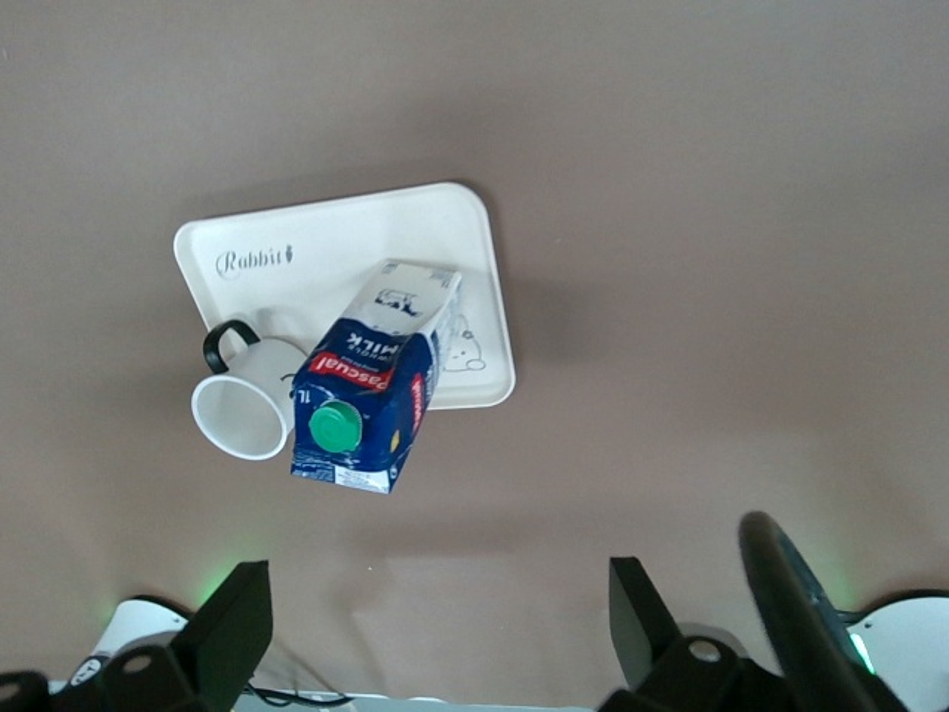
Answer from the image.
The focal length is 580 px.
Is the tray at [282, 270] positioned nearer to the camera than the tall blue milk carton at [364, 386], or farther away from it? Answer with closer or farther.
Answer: farther
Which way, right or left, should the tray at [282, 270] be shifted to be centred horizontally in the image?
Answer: right
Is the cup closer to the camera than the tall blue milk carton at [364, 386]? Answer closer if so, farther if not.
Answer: farther
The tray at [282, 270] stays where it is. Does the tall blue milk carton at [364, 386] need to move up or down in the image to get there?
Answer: up
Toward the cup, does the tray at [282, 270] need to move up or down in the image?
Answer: down
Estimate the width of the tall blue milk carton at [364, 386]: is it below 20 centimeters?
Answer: yes
